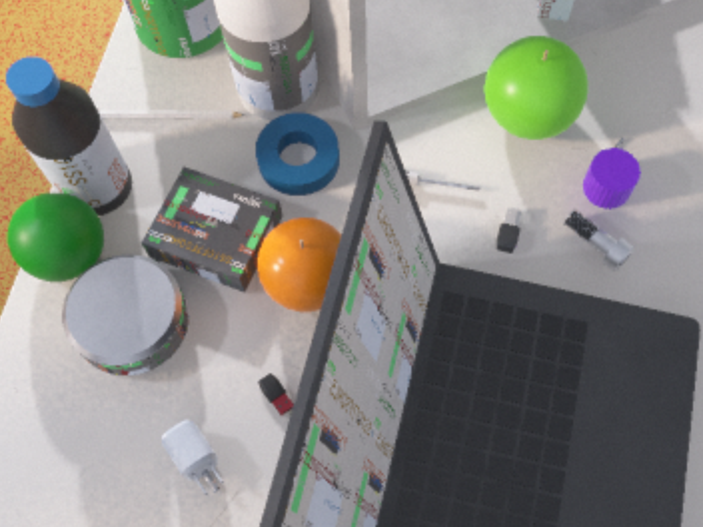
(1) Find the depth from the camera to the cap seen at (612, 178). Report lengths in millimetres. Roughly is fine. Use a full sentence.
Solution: The photo places the cap seen at (612, 178) at a depth of 682 mm.
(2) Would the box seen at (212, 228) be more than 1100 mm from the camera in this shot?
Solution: no
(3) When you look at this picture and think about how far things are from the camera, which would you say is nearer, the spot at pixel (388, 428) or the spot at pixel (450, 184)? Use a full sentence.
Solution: For the spot at pixel (388, 428) versus the spot at pixel (450, 184), closer to the camera is the spot at pixel (388, 428).
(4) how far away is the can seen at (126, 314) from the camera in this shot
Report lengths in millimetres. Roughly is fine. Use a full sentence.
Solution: The camera sees the can seen at (126, 314) at a depth of 645 mm.
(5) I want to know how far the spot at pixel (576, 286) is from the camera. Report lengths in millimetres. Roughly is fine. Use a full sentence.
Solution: The depth of the spot at pixel (576, 286) is 680 mm.
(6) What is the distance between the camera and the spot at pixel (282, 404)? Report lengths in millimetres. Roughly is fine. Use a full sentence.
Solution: The distance from the camera to the spot at pixel (282, 404) comes out to 645 mm.
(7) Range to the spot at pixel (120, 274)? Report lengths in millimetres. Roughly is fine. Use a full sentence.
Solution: The distance from the camera to the spot at pixel (120, 274) comes out to 657 mm.
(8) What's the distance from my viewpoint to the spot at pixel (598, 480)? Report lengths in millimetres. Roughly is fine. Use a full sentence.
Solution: The distance from the camera to the spot at pixel (598, 480) comes out to 610 mm.
